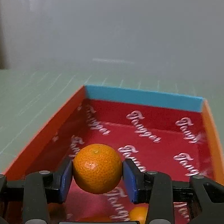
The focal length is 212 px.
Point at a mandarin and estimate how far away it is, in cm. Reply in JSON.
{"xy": [97, 168], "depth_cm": 12.8}
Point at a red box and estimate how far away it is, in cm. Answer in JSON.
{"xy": [158, 98], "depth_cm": 25.6}
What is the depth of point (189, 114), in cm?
25.1
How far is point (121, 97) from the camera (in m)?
0.272
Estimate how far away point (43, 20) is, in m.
0.492
